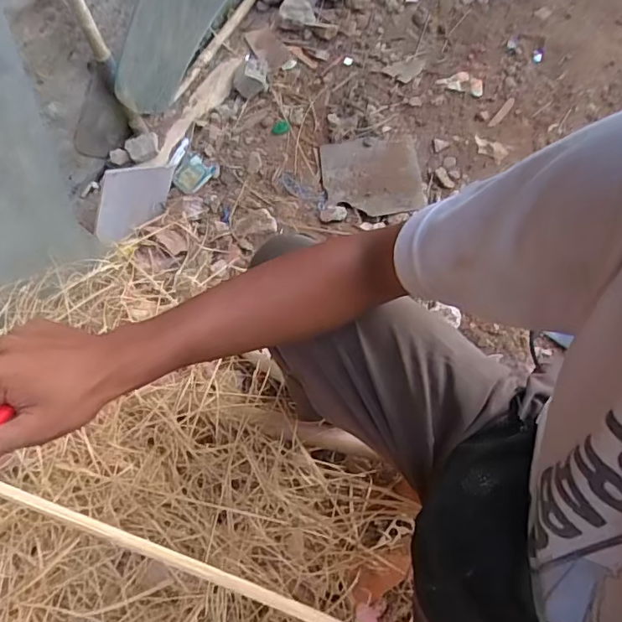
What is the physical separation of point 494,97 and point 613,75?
1.016 ft

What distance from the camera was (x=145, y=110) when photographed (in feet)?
3.82

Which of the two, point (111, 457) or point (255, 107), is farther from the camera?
point (255, 107)

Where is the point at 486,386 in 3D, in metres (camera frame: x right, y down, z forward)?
(0.180, 0.078, 0.531)

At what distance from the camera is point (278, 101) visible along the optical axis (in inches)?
48.53

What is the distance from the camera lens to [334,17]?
1.32m

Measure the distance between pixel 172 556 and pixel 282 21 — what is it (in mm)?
1325

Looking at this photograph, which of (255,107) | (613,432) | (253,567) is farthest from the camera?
(255,107)

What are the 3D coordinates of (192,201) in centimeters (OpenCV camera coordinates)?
(-25.9, -23.9, 112.8)

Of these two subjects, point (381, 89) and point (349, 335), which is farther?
point (381, 89)

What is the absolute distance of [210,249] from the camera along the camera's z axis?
3.520 ft

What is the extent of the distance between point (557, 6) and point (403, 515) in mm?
1375

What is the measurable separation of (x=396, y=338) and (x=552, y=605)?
0.824 ft

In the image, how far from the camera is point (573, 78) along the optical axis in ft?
4.16

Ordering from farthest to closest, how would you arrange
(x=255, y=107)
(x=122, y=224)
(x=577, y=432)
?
(x=255, y=107) → (x=122, y=224) → (x=577, y=432)

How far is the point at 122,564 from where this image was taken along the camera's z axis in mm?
798

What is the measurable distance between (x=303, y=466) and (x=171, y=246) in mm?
527

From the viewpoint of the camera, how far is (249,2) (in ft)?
4.38

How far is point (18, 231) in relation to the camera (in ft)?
3.07

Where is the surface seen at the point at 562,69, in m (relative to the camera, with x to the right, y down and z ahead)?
(0.629, -0.602, 1.289)

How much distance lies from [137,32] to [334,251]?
97.0 centimetres

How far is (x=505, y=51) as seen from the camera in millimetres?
1317
